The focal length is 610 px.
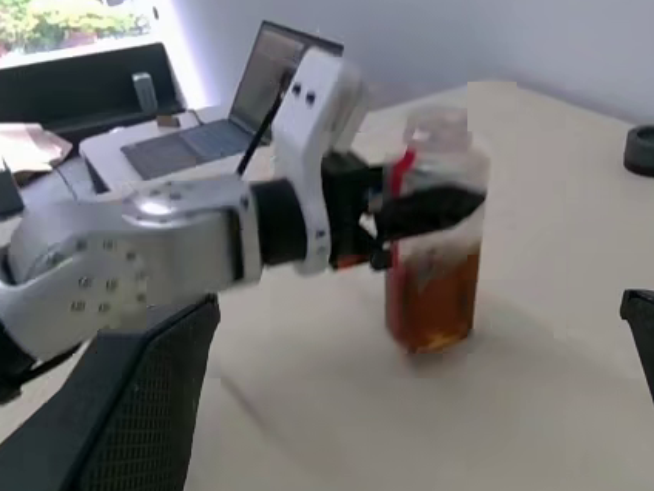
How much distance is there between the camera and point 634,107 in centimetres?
74.5

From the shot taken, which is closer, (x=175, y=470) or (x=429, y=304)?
(x=175, y=470)

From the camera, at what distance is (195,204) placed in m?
0.31

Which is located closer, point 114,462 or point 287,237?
point 114,462

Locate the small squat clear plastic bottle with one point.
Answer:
(440,240)

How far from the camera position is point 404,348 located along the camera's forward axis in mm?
443

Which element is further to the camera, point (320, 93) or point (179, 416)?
point (320, 93)

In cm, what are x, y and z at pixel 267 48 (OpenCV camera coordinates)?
(-10.0, -33.6, 104.9)

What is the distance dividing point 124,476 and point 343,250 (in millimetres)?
283

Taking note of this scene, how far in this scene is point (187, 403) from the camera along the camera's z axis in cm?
8.7

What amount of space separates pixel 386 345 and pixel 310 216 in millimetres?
160

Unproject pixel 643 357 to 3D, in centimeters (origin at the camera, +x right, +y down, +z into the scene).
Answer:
(5.1, 1.8, 9.5)

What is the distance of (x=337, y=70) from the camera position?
0.987 ft

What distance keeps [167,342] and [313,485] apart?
305mm

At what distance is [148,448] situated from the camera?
2.85 inches

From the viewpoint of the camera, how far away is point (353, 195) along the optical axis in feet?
1.11

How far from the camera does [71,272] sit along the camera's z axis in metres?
0.27

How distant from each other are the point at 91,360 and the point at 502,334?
40.6cm
